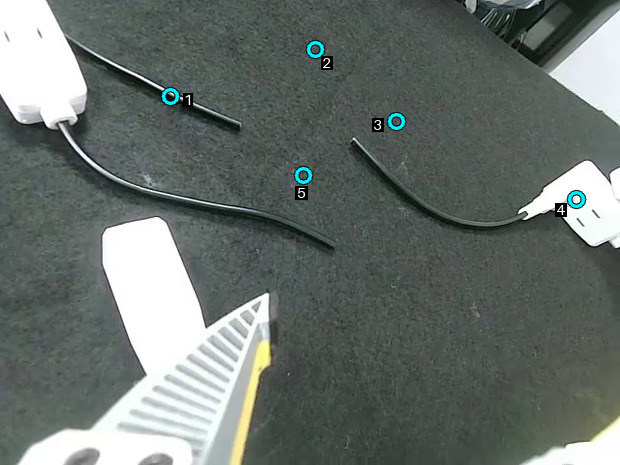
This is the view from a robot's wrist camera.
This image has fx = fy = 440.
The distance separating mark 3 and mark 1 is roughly 132 mm.
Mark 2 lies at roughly 266 mm from the camera.
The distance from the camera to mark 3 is 265 mm.
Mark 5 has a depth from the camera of 219 mm.
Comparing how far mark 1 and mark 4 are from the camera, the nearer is mark 1.
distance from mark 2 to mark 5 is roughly 94 mm
